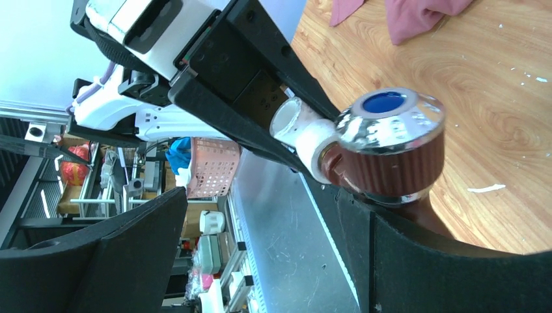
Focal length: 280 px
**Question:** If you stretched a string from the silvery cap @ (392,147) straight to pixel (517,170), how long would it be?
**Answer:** roughly 9.6 in

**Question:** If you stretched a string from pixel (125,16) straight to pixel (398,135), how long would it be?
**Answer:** roughly 5.9 in

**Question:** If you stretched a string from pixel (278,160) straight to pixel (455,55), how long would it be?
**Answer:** roughly 9.7 in

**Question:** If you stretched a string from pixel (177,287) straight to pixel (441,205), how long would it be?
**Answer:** roughly 182.7 in

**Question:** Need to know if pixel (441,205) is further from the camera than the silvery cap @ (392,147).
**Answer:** yes

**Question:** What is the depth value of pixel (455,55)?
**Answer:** roughly 12.3 in

